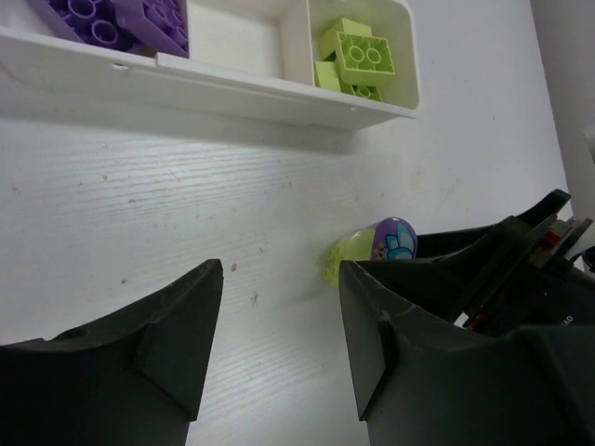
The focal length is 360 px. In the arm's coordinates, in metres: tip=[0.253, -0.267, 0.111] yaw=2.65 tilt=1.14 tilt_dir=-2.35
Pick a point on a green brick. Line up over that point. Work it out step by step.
Green brick: pixel (364, 60)
Spot straight below the gripper: (204, 276)
Gap right in the picture ~ 0.103 m
Gap up in the picture ~ 0.164 m
Picture right, in the arm's axes = (cos(yaw), sin(yaw)) = (cos(2.65), sin(2.65)) = (-0.882, 0.472)
Picture up, in the arm's axes = (-sin(yaw), cos(yaw)) = (-0.472, -0.882)
Move = gap right * picture right + gap up * picture up = 0.103 * (-0.882, 0.472) + 0.164 * (-0.472, -0.882) = (-0.168, -0.096) m
Target = tip + move = (0.253, -0.267) + (-0.168, -0.096) = (0.085, -0.363) m
Length of the move = sqrt((-0.168)**2 + (-0.096)**2) = 0.193 m
Lined up already (within 0.02 m)? 0.193 >= 0.02, so no
